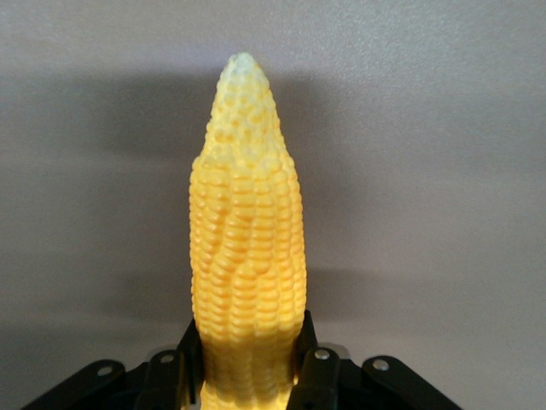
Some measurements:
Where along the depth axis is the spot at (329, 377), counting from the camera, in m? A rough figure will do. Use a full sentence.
The spot at (329, 377) sits 0.10 m from the camera.
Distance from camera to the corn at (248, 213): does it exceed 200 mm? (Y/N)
N.
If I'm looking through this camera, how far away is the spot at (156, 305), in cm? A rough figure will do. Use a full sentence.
The depth of the spot at (156, 305) is 17 cm.
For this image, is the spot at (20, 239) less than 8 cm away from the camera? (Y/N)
N.
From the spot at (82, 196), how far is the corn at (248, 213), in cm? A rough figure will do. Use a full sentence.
The actual distance between the spot at (82, 196) and the corn at (248, 213) is close to 9 cm.
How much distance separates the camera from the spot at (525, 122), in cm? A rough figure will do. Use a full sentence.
Measured from the camera, the spot at (525, 122) is 13 cm away.
